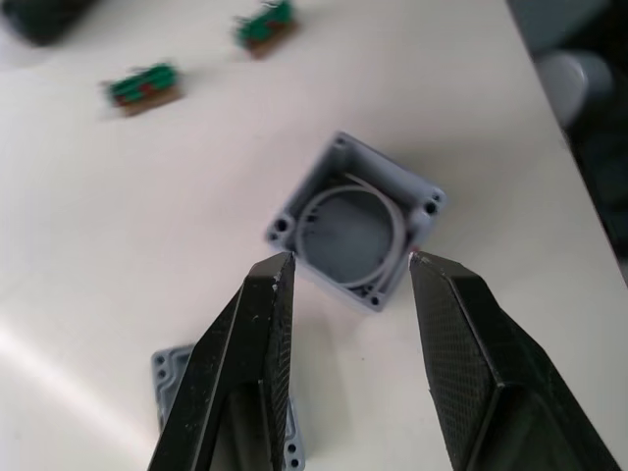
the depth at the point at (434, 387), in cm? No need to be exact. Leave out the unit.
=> 9
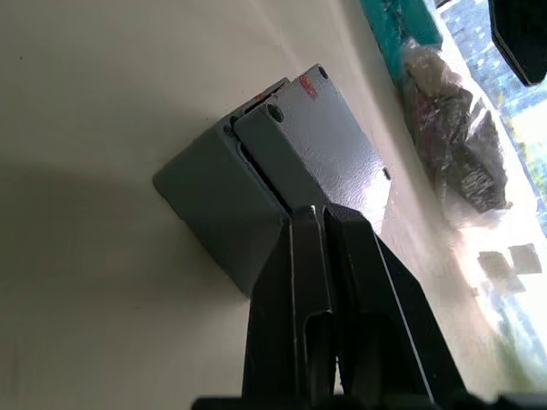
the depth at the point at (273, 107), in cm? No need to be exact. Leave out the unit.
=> 11
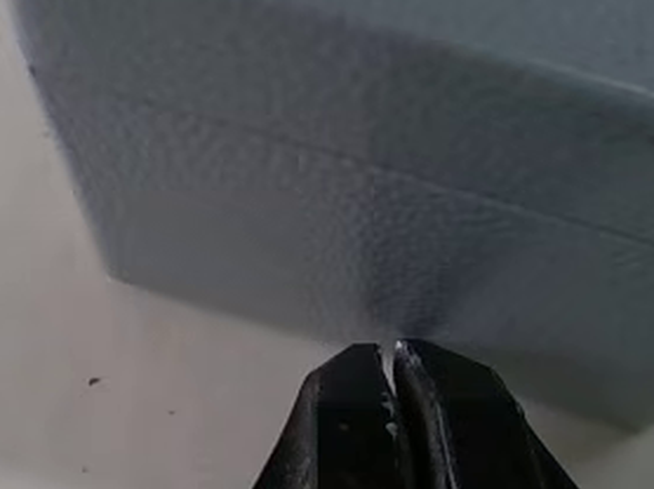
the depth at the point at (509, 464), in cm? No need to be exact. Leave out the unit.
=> 7
